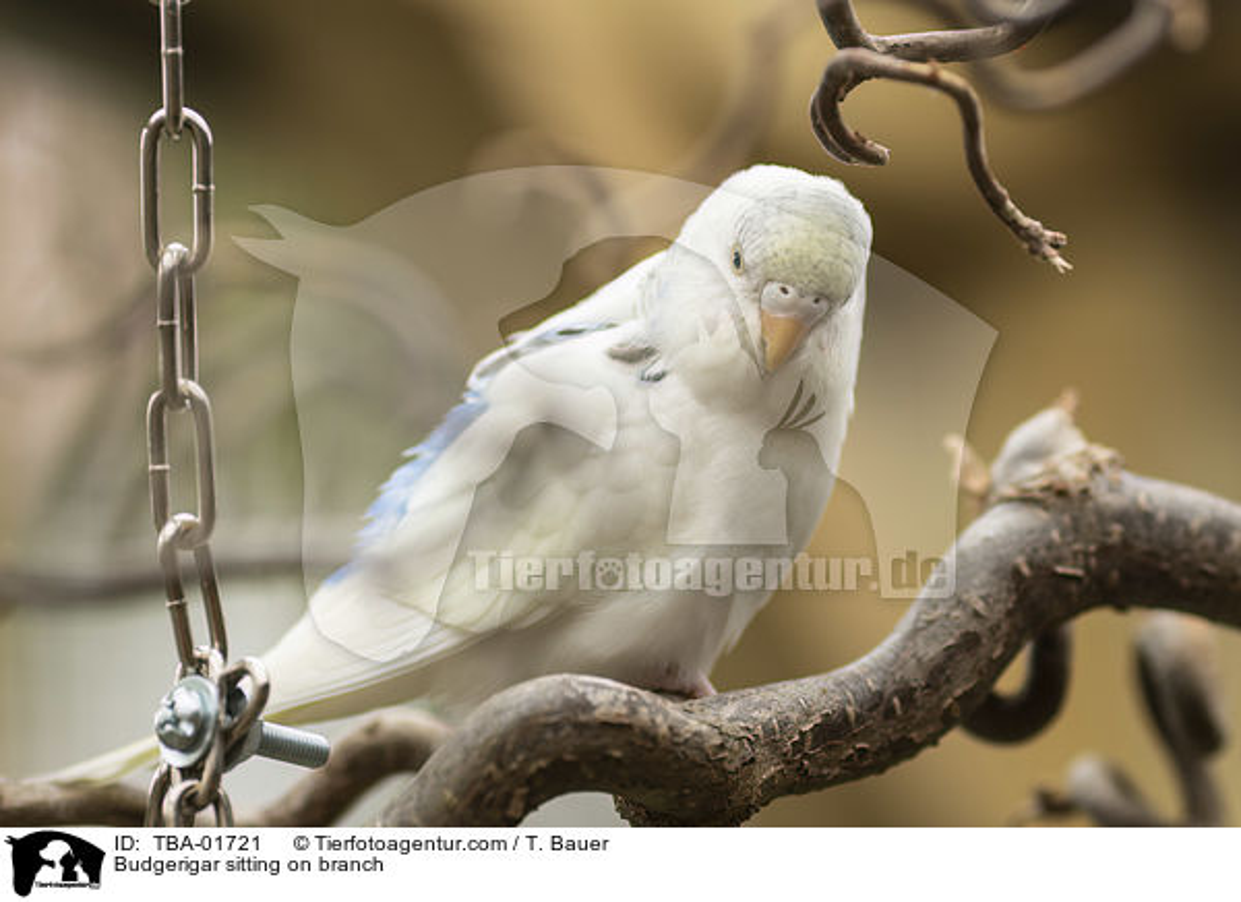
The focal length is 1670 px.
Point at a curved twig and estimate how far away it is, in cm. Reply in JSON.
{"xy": [971, 123], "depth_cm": 26.2}
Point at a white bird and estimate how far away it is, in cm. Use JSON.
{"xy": [609, 476], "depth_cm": 28.8}
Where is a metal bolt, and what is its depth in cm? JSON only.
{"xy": [187, 720], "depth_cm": 23.4}
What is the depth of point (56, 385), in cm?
33.5
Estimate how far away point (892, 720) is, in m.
0.30
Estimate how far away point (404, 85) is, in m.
0.33
